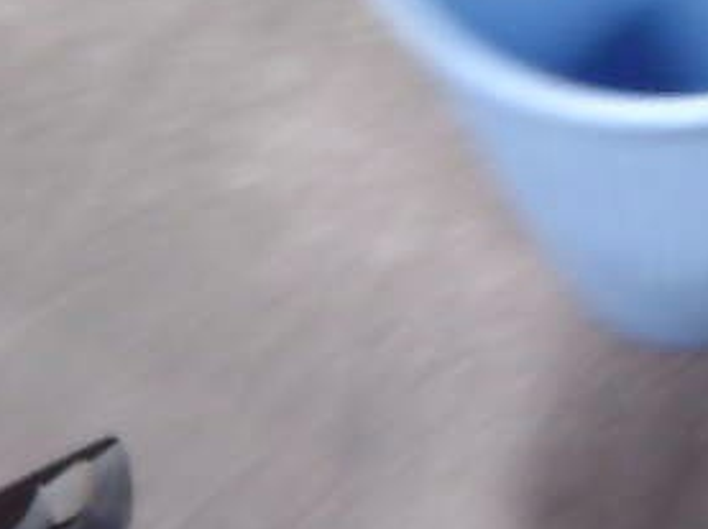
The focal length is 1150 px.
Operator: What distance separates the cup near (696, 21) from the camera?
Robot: 8.1 inches or so.
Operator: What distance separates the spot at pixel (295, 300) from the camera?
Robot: 9.6 inches or so.
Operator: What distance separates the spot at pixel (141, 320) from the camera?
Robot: 9.9 inches or so.
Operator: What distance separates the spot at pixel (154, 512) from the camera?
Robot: 9.1 inches or so.
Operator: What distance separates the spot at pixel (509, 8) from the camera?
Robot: 7.2 inches or so.
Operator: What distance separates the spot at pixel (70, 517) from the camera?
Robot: 4.7 inches or so.
